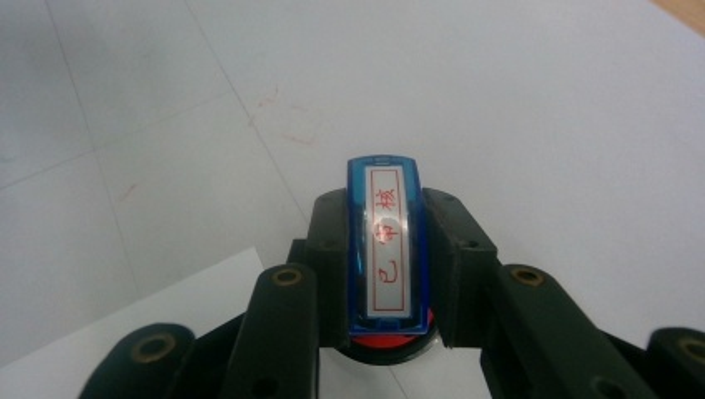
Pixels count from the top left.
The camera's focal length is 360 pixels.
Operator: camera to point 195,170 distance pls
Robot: 21.2 cm, roughly.
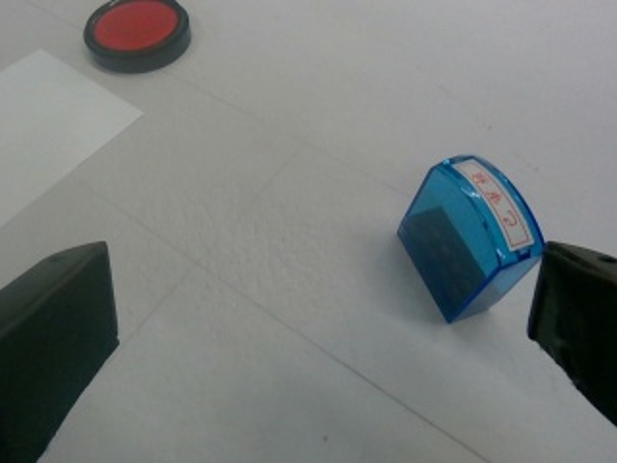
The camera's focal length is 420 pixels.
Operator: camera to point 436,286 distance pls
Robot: 18.5 cm, roughly.
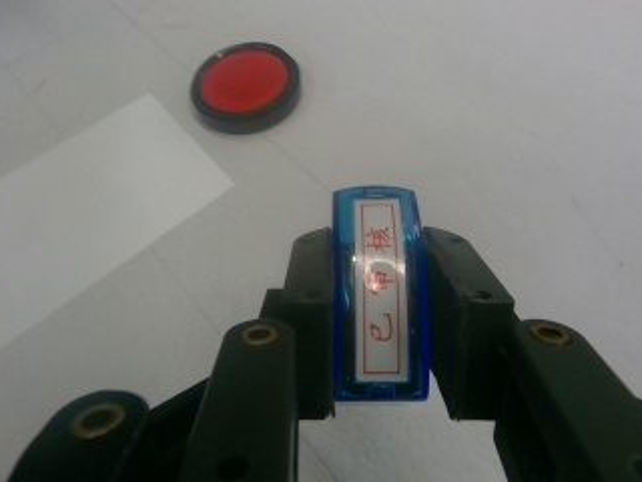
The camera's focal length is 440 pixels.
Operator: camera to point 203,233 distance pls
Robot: 23.6 cm, roughly.
